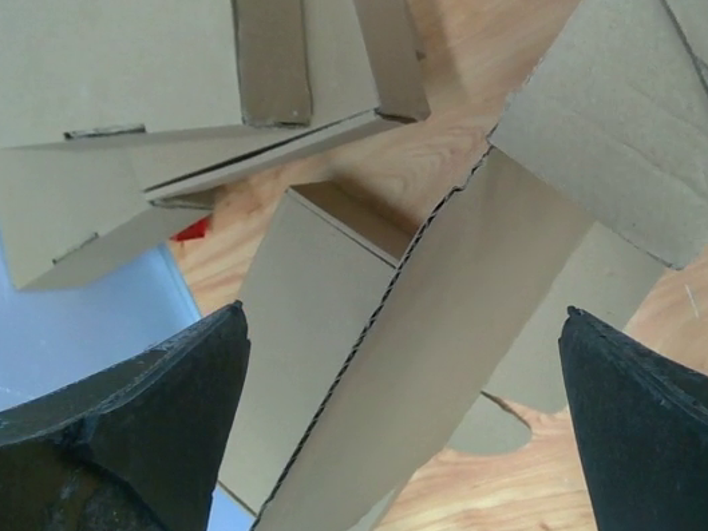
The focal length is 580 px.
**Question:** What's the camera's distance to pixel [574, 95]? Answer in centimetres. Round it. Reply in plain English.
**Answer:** About 14cm from the camera.

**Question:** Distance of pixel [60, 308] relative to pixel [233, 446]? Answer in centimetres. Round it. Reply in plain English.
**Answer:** Close to 20cm.

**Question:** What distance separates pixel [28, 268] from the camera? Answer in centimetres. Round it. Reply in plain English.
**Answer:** 50cm, roughly.

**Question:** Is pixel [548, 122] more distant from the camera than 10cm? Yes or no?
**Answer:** yes

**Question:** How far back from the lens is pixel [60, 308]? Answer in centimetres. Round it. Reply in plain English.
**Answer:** About 54cm.

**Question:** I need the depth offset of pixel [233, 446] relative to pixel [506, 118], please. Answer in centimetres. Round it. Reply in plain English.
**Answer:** Estimated 34cm.

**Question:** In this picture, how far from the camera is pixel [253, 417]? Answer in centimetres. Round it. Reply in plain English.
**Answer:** Roughly 47cm from the viewpoint.

